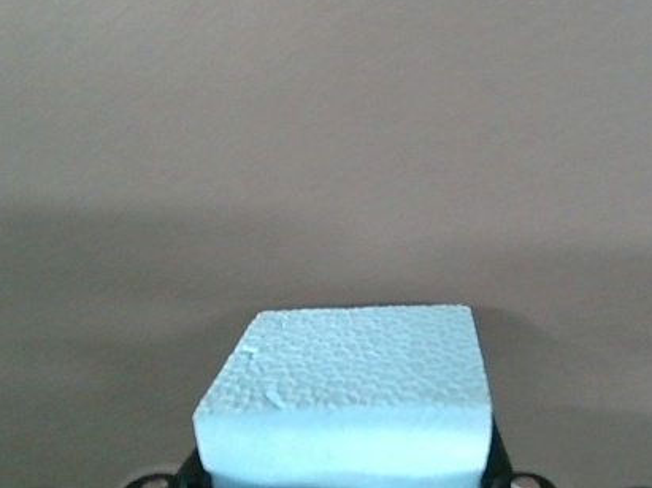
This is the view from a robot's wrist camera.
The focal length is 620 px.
The scene depth at the blue block @ [346, 436] is 12.2 cm.
distance from the spot at [449, 95] to the blue block @ [346, 436] is roughly 9.8 cm
The distance between the camera and the spot at [405, 371] comes out to 13.5 cm.
Ranking the spot at [627, 316] and the spot at [238, 449] by depth, the farther comes out as the spot at [627, 316].
Straight-line distance, the spot at [238, 449] to the spot at [397, 148]: 9.2 cm.
The camera is separated from the spot at [449, 95] by 17.0 cm.
